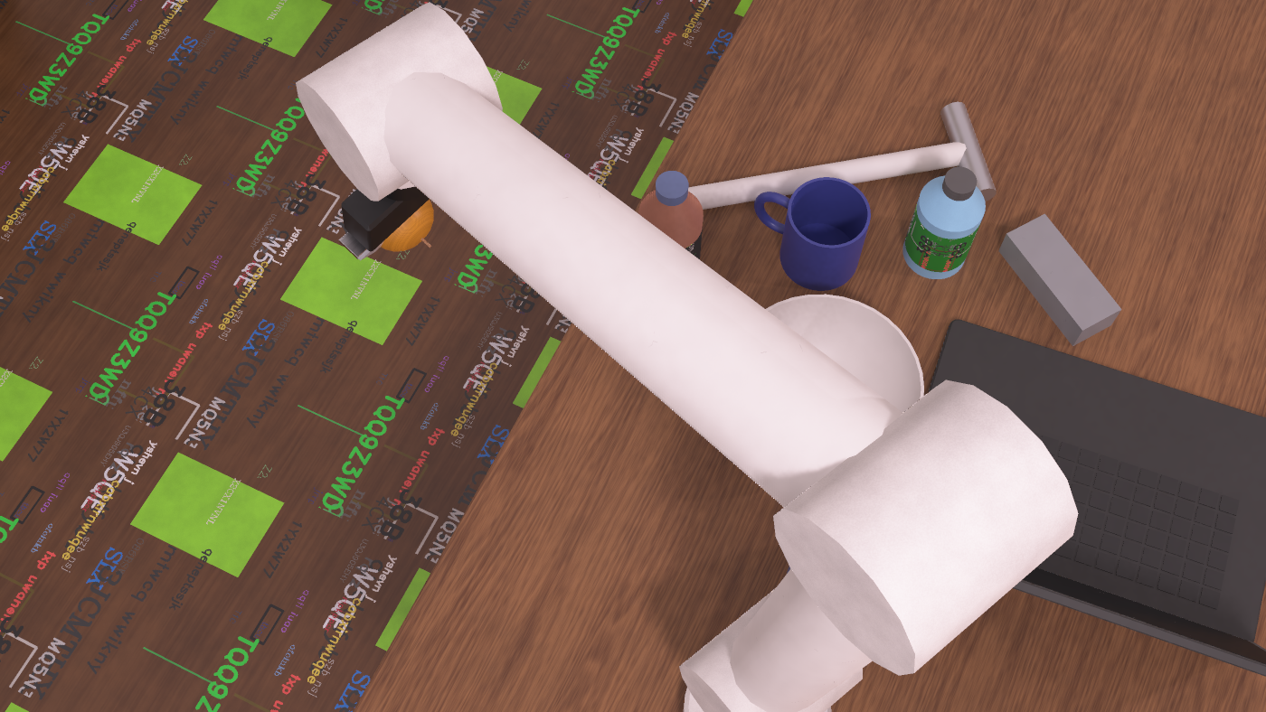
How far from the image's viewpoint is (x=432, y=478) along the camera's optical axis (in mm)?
2007

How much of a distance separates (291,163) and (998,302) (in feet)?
4.007

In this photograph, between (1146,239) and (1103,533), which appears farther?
(1146,239)

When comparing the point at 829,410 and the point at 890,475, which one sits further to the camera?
the point at 829,410

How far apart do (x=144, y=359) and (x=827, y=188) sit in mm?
1135

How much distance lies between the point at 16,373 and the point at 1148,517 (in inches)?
61.53

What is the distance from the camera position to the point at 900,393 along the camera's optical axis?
4.485 ft

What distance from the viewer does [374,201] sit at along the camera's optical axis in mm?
1116

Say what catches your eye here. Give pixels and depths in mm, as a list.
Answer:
- laptop [1138, 493]: 1341 mm
- hammer [866, 167]: 1485 mm

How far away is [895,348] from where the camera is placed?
137.0cm

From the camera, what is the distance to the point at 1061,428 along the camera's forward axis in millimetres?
1371

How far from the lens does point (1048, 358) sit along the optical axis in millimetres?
1403

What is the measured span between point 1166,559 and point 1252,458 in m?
0.140

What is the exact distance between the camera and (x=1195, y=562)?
4.308 ft

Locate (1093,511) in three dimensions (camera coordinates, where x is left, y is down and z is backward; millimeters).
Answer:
(-427, 145, -1333)

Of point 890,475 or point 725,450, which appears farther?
point 725,450

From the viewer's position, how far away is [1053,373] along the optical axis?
1.396 meters

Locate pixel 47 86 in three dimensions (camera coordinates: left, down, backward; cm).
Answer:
(93.6, -43.1, -230.0)
